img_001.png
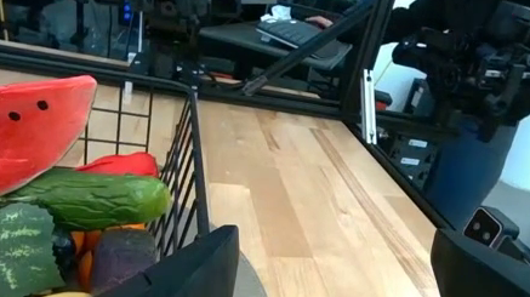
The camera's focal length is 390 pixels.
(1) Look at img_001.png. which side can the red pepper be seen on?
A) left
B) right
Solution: A)
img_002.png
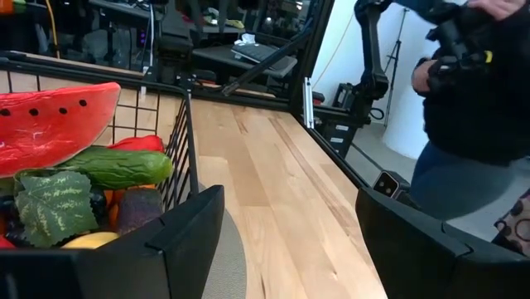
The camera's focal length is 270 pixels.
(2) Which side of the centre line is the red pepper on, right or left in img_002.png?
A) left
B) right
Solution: A)
